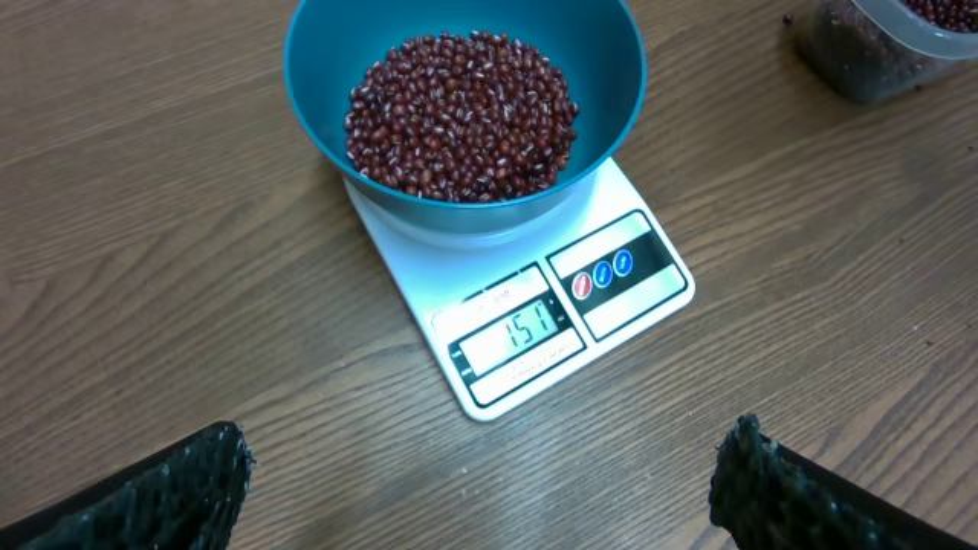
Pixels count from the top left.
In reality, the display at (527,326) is 2.0 centimeters wide.
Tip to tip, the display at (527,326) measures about 5.1 centimeters.
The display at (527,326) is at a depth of 26.9 centimeters.
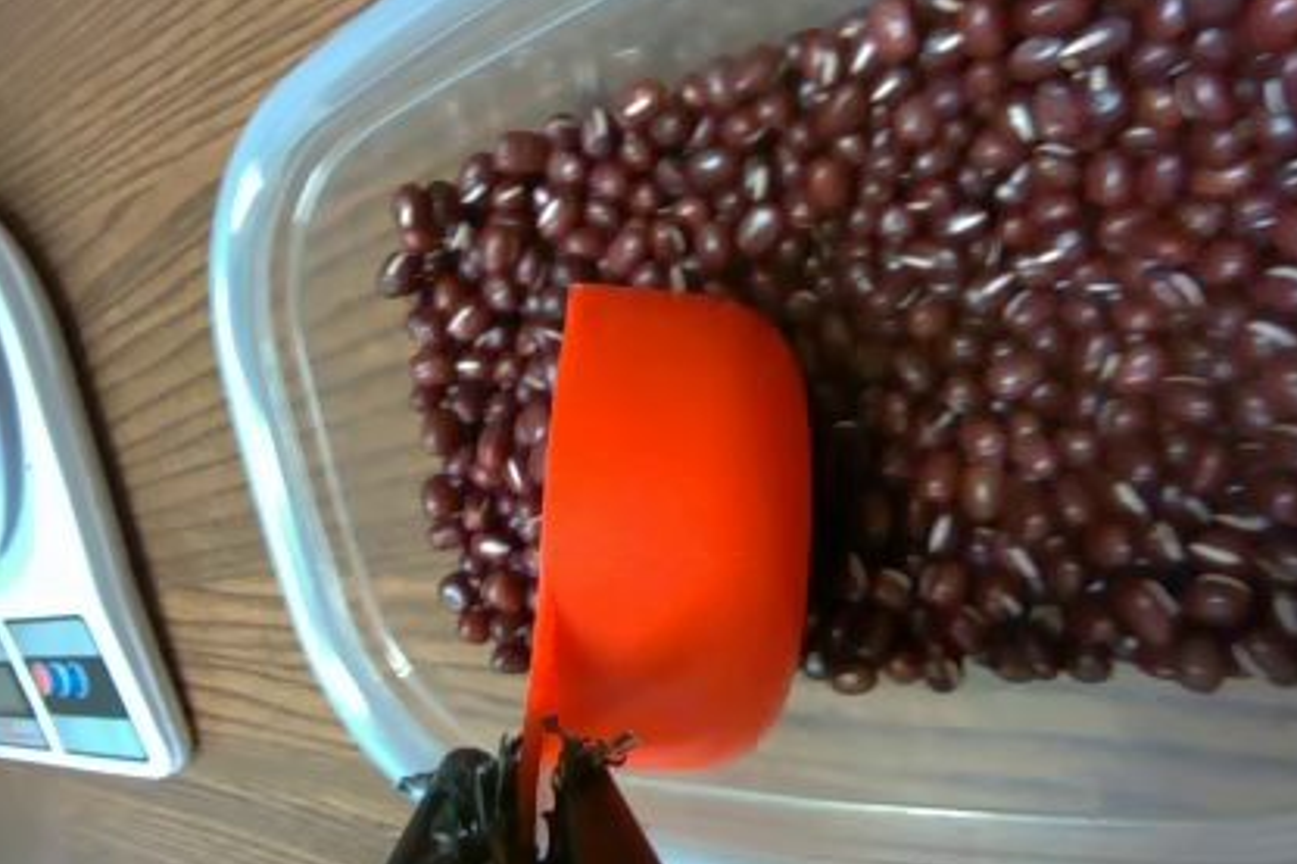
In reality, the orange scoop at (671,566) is 3.1 centimeters wide.
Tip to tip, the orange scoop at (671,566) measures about 5.7 centimeters.
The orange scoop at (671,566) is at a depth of 11.1 centimeters.
